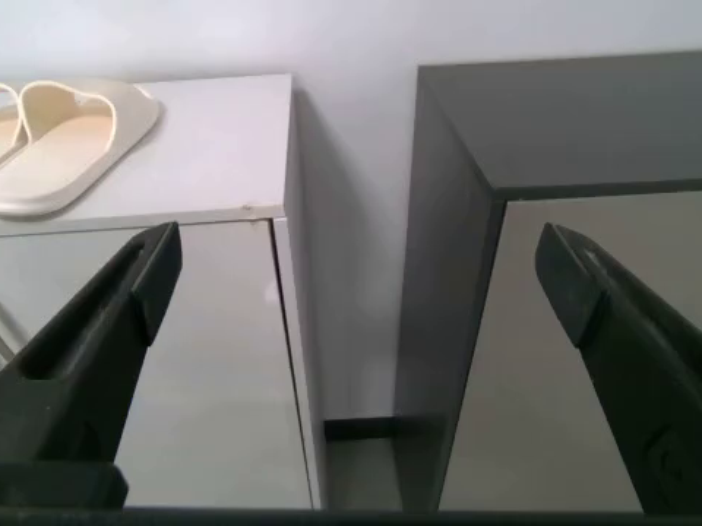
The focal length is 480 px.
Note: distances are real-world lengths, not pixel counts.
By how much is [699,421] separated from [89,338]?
9.7cm

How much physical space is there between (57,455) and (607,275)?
104mm

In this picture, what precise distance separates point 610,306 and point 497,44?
625 mm

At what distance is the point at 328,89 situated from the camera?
632 millimetres

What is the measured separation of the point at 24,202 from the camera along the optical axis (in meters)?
0.365

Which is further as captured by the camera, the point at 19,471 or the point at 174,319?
the point at 174,319

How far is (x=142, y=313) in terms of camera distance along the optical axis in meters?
0.097

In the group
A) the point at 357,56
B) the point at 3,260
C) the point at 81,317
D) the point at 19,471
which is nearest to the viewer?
the point at 19,471

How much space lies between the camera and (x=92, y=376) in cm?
7.6

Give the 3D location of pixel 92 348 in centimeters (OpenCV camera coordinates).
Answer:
(-4.3, 1.4, 7.8)

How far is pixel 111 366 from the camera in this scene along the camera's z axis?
8.4 centimetres

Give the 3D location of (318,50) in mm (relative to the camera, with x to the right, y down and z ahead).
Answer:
(-43, -272, 605)

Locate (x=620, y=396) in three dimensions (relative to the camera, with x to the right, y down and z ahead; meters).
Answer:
(0.051, 0.025, 0.092)

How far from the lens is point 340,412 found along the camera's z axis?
1070 millimetres

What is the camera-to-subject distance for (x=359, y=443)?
41.64 inches

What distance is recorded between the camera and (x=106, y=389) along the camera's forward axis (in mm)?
81

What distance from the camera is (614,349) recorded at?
9.3 cm

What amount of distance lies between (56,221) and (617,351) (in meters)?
0.413

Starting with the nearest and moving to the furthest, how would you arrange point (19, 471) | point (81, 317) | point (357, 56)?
point (19, 471), point (81, 317), point (357, 56)

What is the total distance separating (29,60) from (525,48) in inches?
25.15

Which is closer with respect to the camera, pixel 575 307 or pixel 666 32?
pixel 575 307

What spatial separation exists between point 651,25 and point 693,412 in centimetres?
73.7

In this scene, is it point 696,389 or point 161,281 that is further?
point 161,281
